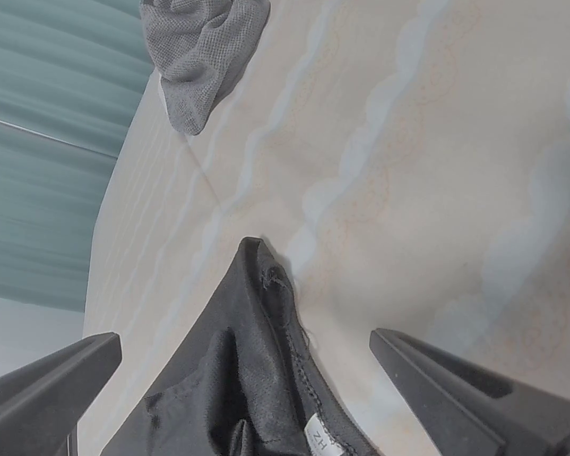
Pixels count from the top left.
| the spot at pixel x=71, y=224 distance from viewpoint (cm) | 152.4 |
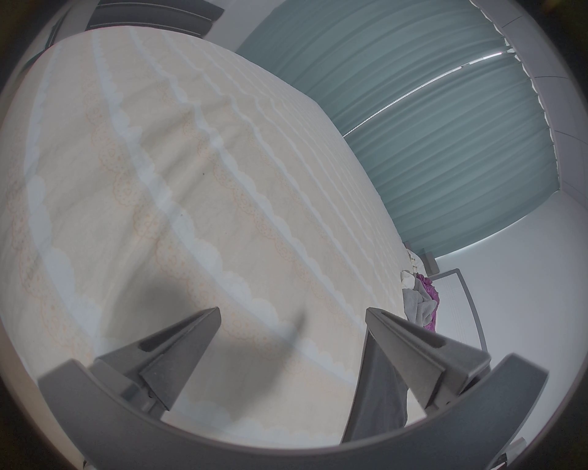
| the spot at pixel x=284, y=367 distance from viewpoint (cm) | 9.9 |
